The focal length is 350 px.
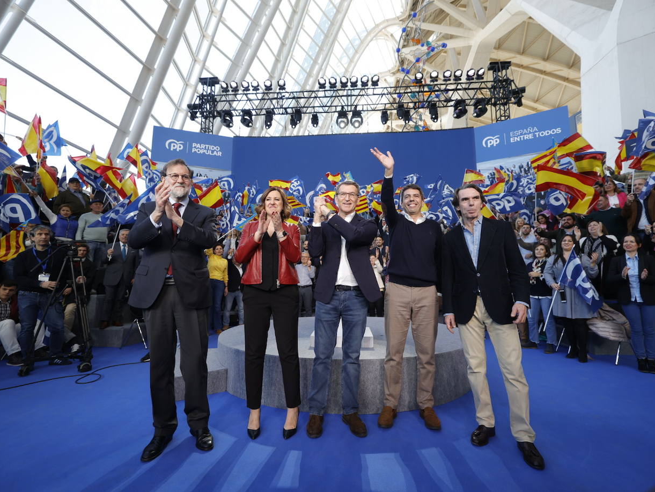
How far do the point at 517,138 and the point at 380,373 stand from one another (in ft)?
33.3

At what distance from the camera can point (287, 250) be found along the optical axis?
93.8 inches

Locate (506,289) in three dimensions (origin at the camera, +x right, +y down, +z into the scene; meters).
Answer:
(1.16, 0.28, 2.23)

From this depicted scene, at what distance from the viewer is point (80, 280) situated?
429 cm

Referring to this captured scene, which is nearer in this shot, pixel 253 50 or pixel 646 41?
pixel 646 41

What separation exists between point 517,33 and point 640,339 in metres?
20.4

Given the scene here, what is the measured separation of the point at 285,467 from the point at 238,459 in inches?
11.8

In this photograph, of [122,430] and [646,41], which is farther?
[646,41]

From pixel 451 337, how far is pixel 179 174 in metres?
2.90

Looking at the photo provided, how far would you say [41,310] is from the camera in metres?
4.26

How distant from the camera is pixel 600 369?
3.88 m

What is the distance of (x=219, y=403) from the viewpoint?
9.91 ft

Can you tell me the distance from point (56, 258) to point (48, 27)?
5.66 metres

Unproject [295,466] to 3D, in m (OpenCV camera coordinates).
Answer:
(-0.18, 1.29, 2.03)

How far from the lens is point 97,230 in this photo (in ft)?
18.7

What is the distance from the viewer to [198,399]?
228cm

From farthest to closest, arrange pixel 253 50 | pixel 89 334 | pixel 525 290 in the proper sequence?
pixel 253 50
pixel 89 334
pixel 525 290

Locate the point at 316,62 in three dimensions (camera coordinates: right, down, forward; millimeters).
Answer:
(-540, -9566, 18043)

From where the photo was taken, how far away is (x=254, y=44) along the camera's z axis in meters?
12.8

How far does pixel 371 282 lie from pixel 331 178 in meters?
8.11

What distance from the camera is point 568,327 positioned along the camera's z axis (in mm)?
4437

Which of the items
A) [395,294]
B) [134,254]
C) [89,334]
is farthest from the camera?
[134,254]
